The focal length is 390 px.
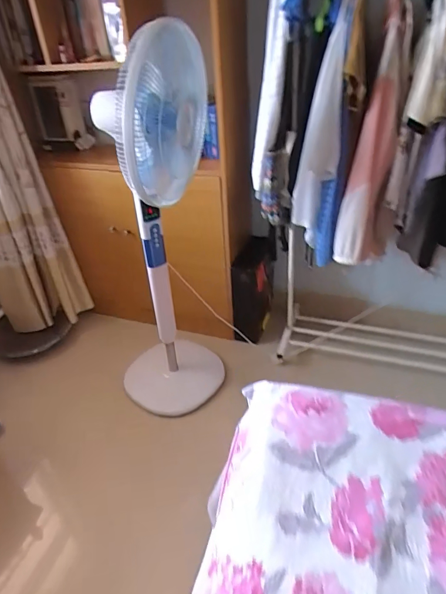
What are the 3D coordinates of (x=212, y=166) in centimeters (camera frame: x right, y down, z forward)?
(-3.7, -46.5, 140.1)

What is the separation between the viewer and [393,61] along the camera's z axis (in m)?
1.02

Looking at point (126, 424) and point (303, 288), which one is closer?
point (303, 288)

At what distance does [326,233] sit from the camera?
122.1 centimetres

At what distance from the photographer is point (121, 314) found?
188.8 centimetres

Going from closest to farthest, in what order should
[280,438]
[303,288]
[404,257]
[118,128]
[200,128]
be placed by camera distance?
[280,438] < [118,128] < [200,128] < [404,257] < [303,288]

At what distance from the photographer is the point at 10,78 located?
1430 millimetres

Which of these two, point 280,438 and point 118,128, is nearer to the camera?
point 280,438

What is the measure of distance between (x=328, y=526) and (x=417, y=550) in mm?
142

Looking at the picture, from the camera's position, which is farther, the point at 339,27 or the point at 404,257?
the point at 404,257

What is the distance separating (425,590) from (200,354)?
111.9 centimetres

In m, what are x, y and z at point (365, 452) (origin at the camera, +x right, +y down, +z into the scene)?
(0.284, 0.310, 0.784)

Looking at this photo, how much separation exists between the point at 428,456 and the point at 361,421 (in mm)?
136

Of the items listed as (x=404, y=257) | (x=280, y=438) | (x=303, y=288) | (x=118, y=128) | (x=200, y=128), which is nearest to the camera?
(x=280, y=438)

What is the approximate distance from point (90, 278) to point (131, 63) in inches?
45.30

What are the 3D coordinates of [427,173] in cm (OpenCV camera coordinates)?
(54.1, -32.7, 104.2)

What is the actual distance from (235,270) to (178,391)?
0.52 m

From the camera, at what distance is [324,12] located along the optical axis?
1115mm

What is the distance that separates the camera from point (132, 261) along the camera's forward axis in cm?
166.4

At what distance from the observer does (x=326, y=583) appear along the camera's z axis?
0.61m

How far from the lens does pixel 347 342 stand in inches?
62.96

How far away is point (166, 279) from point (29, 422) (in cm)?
131.2

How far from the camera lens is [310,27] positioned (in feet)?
3.74
